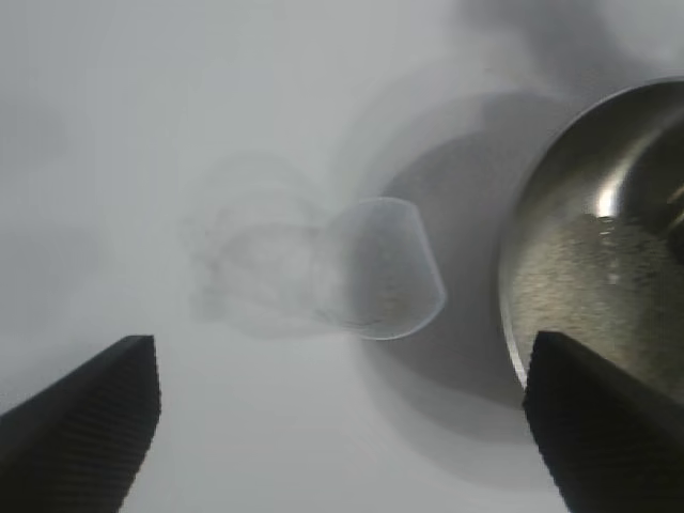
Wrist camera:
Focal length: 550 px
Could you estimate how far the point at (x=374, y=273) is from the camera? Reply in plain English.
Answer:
Measured from the camera, the point at (x=374, y=273) is 0.359 meters away.
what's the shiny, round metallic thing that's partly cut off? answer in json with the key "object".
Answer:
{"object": "metal bowl or pot"}
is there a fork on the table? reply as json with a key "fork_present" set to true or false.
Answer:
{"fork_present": false}
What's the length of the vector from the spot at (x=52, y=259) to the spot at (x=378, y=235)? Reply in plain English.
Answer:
A straight line from the spot at (x=52, y=259) to the spot at (x=378, y=235) would be 0.201 meters long.
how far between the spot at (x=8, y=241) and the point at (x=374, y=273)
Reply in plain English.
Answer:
The distance from the spot at (x=8, y=241) to the point at (x=374, y=273) is 0.225 meters.
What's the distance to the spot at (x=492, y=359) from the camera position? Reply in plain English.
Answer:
The photo places the spot at (x=492, y=359) at a depth of 0.360 meters.
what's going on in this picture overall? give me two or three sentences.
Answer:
a small clear cup-like container is lying on its side on a plain white surface, casting a faint shadow. next to it on the right is part of a shiny round metal container, cut off by the edge of the photo. two dark gripper fingers poke in from the bottom corners.
